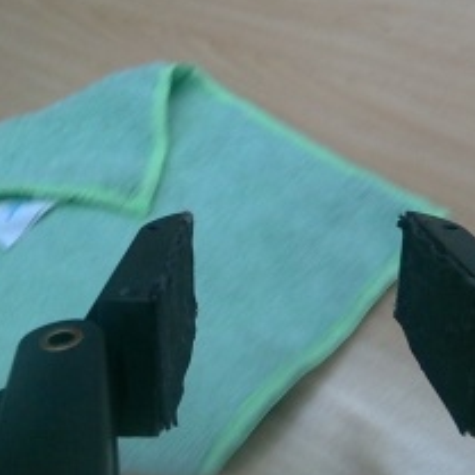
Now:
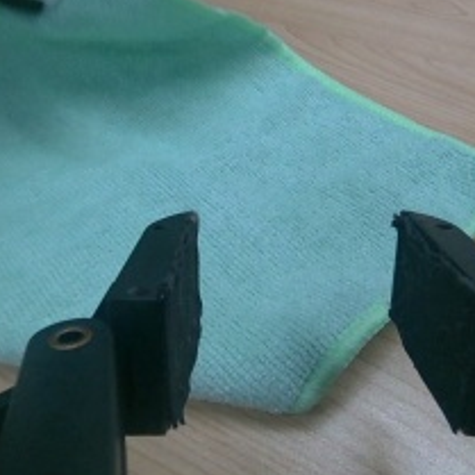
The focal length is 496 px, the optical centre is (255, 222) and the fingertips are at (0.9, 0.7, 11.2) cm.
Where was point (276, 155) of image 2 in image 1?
[194, 193]
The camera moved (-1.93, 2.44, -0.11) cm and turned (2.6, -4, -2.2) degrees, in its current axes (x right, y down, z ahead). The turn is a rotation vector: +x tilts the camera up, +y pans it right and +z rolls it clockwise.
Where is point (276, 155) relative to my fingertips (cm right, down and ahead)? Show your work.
Match in image 1: (194, 193)
Lens distortion: small
With the camera's turn undone = (194, 193) rotated by (-2.6, 4, 2.2) degrees = (230, 214)
Shift in y = 214 − 155 = 59 px
Pixels from centre = 214 − 222 = -8 px
Depth = (focal length × move down − pixels from centre × move ahead) / shift = (496 × 2.44 − (-8) × (-0.11)) / 59 = (1210.24 − 0.88) / 59 = 1209.36 / 59 = 20.5 cm
Right of the camera = (x − centre x) × depth / focal length = (276 − 255) × 20.5 / 496 = 0.9 cm
Down from the camera = (y − centre y) × depth / focal length = (155 − 222) × 20.5 / 496 = -2.8 cm
Offset = (right, down, depth) − fingertips = (0.9, -2.8, 20.5) − (0.9, 0.7, 11.2) = (0.0, -3.5, 9.3) cm
Between the fingers? no
